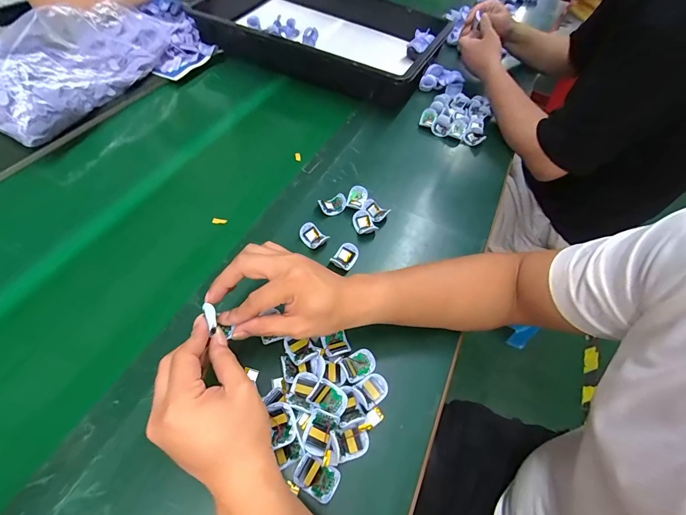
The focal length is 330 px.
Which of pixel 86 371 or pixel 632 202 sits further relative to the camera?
pixel 632 202

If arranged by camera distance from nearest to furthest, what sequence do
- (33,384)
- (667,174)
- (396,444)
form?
(396,444), (33,384), (667,174)

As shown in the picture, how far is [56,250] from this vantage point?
0.54m

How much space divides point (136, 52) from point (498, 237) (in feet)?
3.09

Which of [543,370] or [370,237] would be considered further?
[543,370]

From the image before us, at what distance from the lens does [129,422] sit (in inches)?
13.65

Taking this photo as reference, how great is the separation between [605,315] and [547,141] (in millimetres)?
439

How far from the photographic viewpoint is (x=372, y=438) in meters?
0.37

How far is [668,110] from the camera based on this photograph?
560mm

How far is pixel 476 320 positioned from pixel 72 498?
17.61 inches

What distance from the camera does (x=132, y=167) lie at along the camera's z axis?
154.8 cm

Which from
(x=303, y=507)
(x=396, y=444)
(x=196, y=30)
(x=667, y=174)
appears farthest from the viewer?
(x=196, y=30)

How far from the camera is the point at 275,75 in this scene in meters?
0.84

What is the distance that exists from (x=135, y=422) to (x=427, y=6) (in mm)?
1943

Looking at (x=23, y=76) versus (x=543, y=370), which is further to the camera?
(x=543, y=370)

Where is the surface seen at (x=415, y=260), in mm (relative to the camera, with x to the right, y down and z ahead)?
(111, 4, 507)

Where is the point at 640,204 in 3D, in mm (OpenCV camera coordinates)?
(637, -113, 712)

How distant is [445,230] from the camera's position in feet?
1.78

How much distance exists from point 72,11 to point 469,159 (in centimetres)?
78.7

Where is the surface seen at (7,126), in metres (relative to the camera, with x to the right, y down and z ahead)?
(-0.534, -0.209, 0.534)

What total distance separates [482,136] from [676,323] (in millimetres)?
522

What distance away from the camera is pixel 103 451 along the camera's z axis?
33.0cm

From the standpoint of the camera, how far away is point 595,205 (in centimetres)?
71.6
